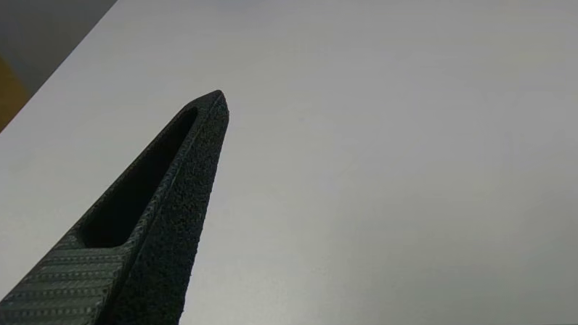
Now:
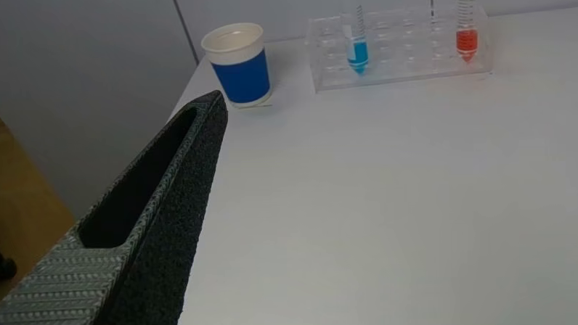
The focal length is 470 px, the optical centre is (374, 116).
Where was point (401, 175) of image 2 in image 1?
[411, 41]
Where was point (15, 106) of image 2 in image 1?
out of view
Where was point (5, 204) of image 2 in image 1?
out of view
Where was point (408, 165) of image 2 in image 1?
[420, 31]
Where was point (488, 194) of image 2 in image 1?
[522, 62]
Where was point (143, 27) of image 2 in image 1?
out of view
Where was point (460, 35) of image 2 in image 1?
out of view
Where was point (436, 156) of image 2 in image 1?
[456, 22]
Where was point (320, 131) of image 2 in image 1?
out of view
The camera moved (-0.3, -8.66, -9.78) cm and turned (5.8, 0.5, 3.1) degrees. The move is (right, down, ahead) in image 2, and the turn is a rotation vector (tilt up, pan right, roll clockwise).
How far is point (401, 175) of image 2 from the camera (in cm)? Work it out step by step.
In image 1: (411, 41)
Lens distortion: small
Corrected for the turn = (411, 41) rotated by (-5.8, -0.5, -3.1) degrees = (404, 87)
Disparity in y = 87 - 175 = -88 px
Pixels from centre = 87 - 116 = -29 px
Depth = (focal length * move down - pixels from centre * move ahead) / disparity = (470 * (-8.66) - (-29) * (-9.78)) / (-88) = (-4070.2 - 283.62) / (-88) = -4353.82 / (-88) = 49.5 cm
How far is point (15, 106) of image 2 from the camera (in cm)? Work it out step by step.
In image 1: out of view, so can't triangulate
Estimated depth: about 88.5 cm
